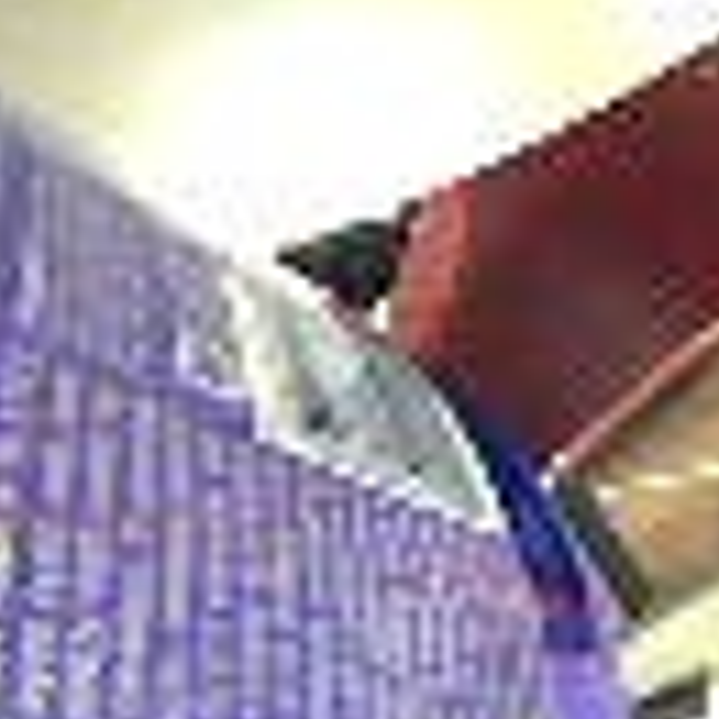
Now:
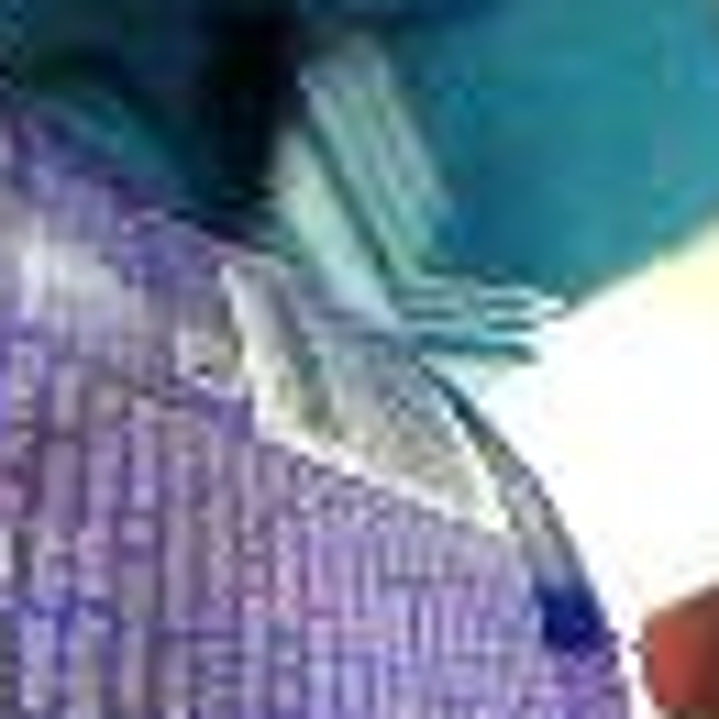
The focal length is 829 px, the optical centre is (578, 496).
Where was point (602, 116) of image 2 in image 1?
out of view
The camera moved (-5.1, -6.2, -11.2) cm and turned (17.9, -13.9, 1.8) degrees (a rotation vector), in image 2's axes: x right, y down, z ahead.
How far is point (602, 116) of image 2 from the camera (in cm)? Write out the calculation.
Same point in image 1: out of view, so can't triangulate
Depth by eye ≈ 30.7 cm
